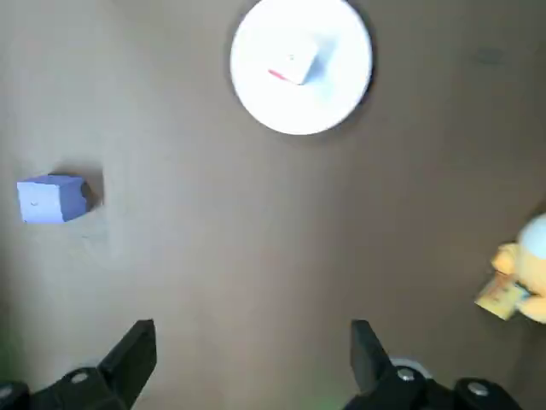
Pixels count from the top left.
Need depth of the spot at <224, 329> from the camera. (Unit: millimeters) 568 mm
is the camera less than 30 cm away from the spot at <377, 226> no
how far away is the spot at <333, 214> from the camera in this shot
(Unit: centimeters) 51.0 cm
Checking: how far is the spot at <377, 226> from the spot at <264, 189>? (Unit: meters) 0.184 m
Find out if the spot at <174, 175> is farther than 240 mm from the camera yes
